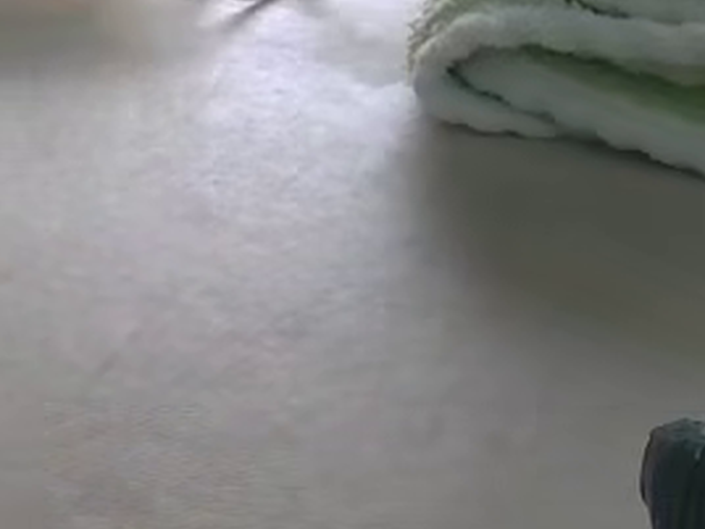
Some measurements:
**Question:** What's the additional depth of the surface at (145, 3) compared with the surface at (445, 306), in centimetres?
**Answer:** around 9.3 cm

**Question:** How far into the scene is the surface at (406, 235), counting from the camera, in centimetres?
**Answer:** around 20.2 cm

**Question:** Which one is closer up, the surface at (661, 496) or the surface at (551, 385)?
**Answer:** the surface at (661, 496)

**Question:** I'd like the distance from the camera to the surface at (459, 285). Answer in centimetres.
**Answer:** around 19.0 cm

